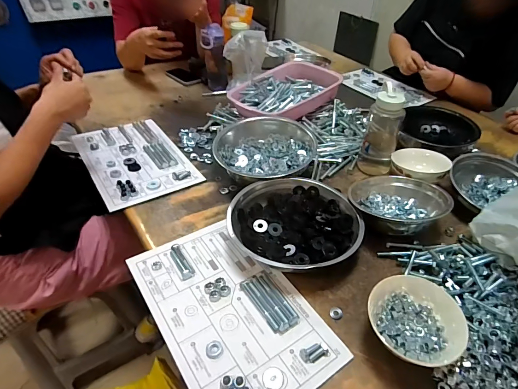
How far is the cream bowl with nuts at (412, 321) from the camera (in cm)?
51.4
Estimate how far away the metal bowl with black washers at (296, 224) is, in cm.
65.4
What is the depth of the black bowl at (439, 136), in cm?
97.7
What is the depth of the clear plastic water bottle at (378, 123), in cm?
83.3
